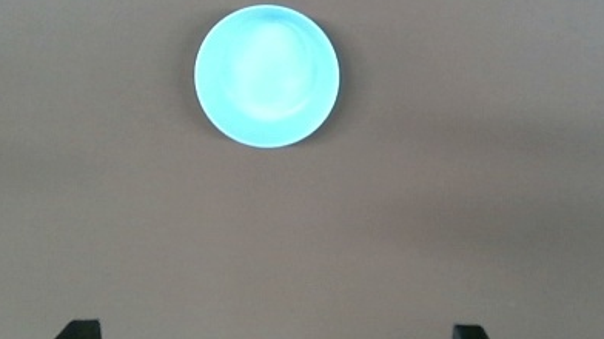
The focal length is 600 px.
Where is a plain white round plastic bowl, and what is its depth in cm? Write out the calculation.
Location: (267, 76)
Edge pixels: (216, 25), (317, 127)
Apparent span = sqrt((317 - 216)^2 + (127 - 25)^2) = 144 px
Real span ≈ 12.1 cm
Depth = focal length * real span / apparent span = 600 * 12.1 / 144 = 50.4 cm
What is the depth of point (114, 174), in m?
0.559
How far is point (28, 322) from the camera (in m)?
0.594
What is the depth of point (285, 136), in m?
0.518
